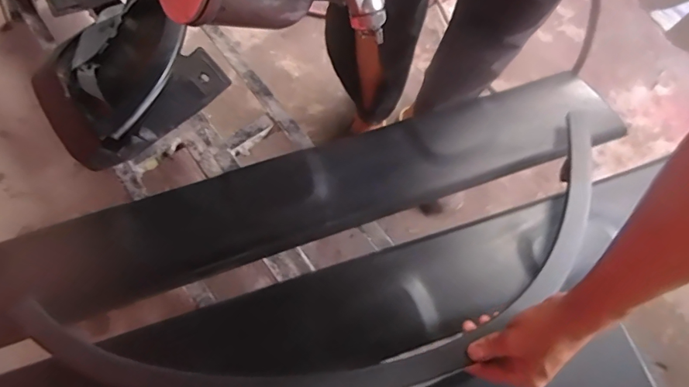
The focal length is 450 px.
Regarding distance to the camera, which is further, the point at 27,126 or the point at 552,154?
the point at 27,126

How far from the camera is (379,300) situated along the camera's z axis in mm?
567

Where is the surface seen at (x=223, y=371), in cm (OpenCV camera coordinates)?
(-13.3, 19.6, 49.7)

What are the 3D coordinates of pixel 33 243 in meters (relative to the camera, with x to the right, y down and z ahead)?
(-0.407, 0.065, 0.580)

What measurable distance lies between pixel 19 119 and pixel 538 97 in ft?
3.49

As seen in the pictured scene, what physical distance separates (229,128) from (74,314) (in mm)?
622

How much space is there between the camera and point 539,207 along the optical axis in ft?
2.08

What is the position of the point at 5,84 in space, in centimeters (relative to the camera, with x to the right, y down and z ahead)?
(-78.0, -25.2, 101.0)

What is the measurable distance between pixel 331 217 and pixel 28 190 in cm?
76.3

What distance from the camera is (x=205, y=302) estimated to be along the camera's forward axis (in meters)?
0.60

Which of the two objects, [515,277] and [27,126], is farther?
[27,126]

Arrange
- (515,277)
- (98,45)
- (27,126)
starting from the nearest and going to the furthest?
(515,277) → (98,45) → (27,126)

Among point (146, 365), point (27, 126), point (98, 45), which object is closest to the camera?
point (146, 365)

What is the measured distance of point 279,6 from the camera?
356 mm

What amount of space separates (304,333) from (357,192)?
7.98 inches

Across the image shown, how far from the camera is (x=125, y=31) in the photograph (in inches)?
26.63

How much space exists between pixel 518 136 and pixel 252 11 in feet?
1.54

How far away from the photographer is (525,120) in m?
0.68

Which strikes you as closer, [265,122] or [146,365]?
[146,365]

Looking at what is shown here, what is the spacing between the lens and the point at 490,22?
64.1 centimetres

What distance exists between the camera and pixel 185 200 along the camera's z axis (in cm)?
62.4

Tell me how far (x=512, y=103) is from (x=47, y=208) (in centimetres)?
95.1

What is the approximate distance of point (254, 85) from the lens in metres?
0.70
